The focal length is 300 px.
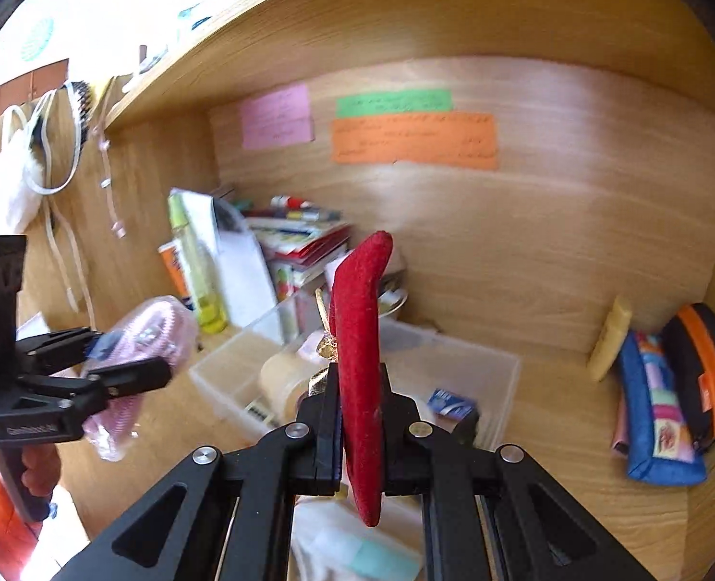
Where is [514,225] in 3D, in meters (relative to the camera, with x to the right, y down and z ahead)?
(0.176, -0.074, 0.296)

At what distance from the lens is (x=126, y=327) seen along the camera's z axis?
134 millimetres

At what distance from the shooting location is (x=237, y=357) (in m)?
0.28

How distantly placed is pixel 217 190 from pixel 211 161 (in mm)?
65

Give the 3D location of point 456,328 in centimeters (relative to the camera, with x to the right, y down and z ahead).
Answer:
(13.5, 5.1, 38.8)

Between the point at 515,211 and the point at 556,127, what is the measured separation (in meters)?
0.11

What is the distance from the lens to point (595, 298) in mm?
271

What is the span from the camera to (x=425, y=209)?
0.34m

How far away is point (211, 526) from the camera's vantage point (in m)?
0.05

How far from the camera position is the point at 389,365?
0.32m

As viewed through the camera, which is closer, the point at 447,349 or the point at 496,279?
the point at 447,349

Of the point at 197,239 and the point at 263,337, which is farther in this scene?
the point at 197,239

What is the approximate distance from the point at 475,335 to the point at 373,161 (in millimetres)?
263

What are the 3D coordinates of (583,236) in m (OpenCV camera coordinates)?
(0.249, -0.062, 0.255)

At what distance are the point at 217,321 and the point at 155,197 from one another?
0.23m

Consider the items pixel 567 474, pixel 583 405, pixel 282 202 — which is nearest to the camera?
pixel 567 474

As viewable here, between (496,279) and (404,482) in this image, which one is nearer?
(404,482)

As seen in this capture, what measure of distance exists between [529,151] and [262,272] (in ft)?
1.08

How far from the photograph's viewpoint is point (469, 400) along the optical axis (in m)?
0.27

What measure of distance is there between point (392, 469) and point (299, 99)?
1.402ft

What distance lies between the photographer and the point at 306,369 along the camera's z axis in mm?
251

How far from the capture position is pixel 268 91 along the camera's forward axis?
35.8 centimetres

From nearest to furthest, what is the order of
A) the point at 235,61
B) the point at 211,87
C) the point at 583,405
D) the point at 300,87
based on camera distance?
1. the point at 235,61
2. the point at 583,405
3. the point at 211,87
4. the point at 300,87
